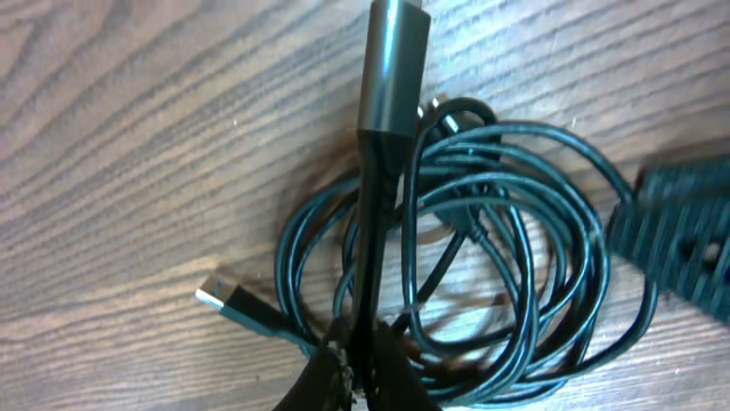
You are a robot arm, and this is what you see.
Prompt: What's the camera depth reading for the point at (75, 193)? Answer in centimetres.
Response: 17 centimeters

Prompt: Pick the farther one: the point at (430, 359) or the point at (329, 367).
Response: the point at (430, 359)

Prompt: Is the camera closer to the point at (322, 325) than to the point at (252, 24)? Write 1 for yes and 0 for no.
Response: 0

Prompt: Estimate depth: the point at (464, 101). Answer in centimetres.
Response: 14 centimeters

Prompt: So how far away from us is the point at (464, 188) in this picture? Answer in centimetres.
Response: 15 centimeters

